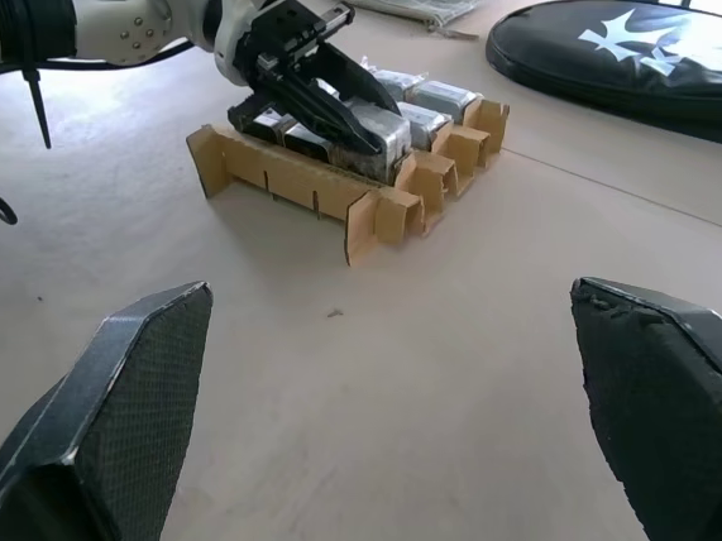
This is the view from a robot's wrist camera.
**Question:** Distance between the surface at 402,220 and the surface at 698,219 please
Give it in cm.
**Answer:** roughly 19.4 cm

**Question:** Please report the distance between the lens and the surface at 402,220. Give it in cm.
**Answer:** roughly 30.5 cm

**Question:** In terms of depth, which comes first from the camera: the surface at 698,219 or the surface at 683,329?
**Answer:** the surface at 683,329

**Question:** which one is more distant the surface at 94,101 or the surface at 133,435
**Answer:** the surface at 94,101

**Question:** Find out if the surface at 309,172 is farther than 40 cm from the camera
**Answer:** nope

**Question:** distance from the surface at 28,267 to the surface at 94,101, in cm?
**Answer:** roughly 24.5 cm

